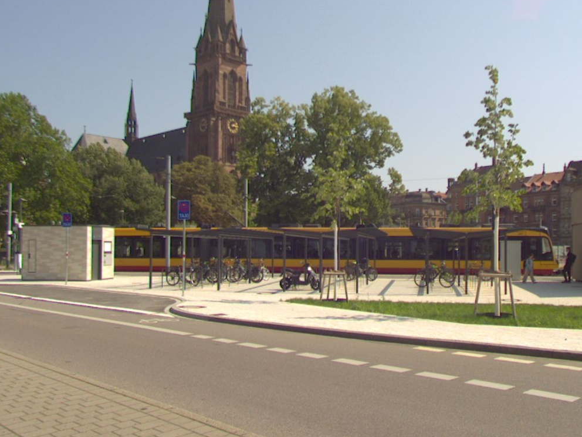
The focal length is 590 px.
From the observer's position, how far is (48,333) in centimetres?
1133

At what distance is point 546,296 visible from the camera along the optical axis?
71.2 feet

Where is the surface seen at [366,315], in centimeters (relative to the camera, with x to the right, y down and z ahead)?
(199, 244, 1510)

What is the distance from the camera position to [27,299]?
22599mm

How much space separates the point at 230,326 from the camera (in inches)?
496

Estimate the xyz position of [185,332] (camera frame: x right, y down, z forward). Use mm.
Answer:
(-2061, 2188, 11747)

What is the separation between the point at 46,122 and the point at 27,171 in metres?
7.93

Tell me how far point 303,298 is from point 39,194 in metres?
66.5

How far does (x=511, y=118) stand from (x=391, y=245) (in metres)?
26.0

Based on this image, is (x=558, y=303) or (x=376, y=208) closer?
(x=558, y=303)

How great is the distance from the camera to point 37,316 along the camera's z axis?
15.5m

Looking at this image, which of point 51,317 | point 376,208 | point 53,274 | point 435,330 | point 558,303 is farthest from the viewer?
point 376,208

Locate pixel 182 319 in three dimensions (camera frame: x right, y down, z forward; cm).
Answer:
(-256, 235, 1415)

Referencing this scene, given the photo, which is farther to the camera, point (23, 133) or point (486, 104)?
point (23, 133)

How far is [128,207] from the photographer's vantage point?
81.9 m

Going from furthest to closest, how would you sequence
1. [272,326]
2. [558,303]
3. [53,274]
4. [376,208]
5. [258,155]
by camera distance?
1. [258,155]
2. [376,208]
3. [53,274]
4. [558,303]
5. [272,326]

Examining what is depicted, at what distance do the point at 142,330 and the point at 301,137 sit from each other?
6371 centimetres

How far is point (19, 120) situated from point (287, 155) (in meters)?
33.0

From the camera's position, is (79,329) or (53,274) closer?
(79,329)

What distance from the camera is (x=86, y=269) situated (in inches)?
1225

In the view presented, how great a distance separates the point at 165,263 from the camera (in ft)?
139

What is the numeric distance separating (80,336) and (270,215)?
60315 millimetres

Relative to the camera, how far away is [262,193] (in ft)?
235
